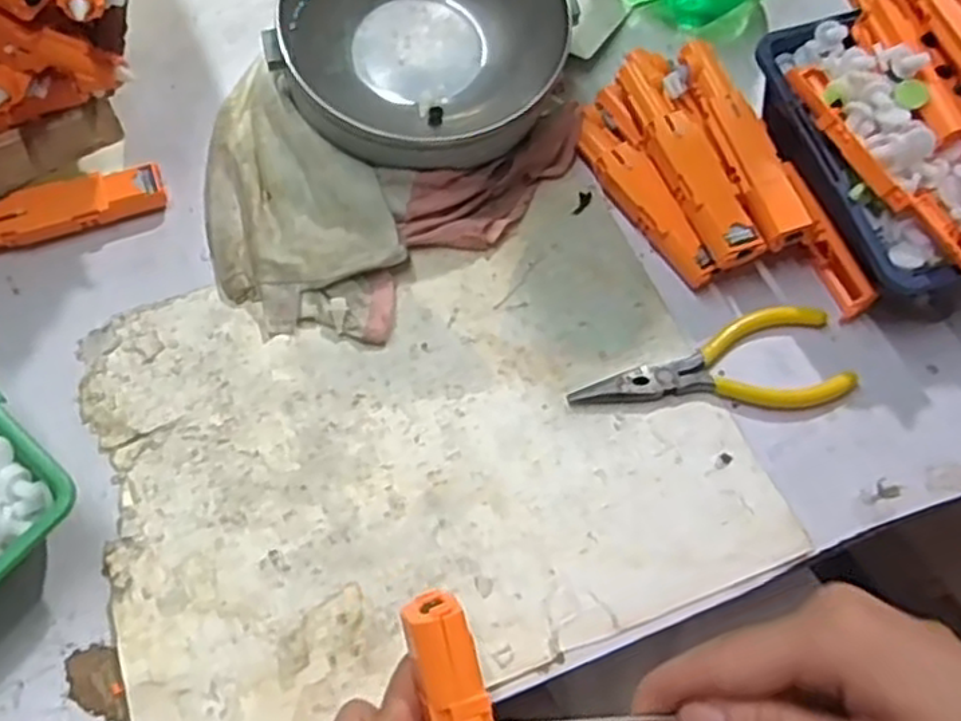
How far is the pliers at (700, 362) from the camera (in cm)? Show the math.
Edge pixels: (568, 394), (853, 392)
True size parallel to the image plane ≈ 13.3 cm
Size in pixels = sqrt((853 - 568)^2 + (394 - 392)^2) = 285 px
Focal length ≈ 860 px
Distance = focal length * true size / size in pixels = 860 * 13.3 / 285 = 40.1 cm
